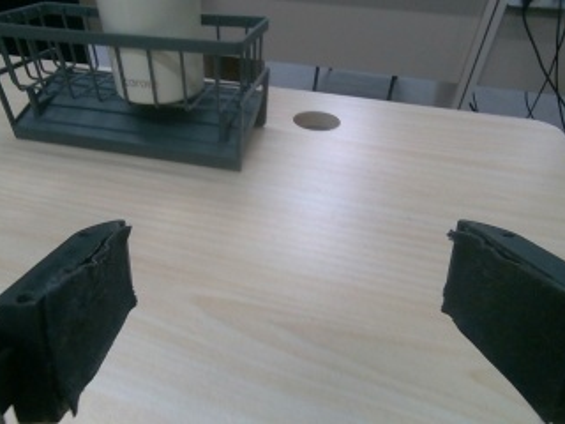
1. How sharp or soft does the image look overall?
The image looks somewhat soft and grainy, without crisp fine detail.
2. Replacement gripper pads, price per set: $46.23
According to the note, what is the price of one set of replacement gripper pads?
$46.23
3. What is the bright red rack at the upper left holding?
The rack is actually dark grey-green, not bright red, and it holds a pale cylindrical container.
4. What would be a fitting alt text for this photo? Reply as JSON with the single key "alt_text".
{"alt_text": "A light wood-grain tabletop between two dark gripper fingers, with a wire rack holding a pale cylindrical container at the back left"}
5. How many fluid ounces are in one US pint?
16 fluid ounces
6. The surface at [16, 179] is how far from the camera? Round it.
30 centimetres
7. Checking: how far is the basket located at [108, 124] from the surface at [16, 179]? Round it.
9 centimetres
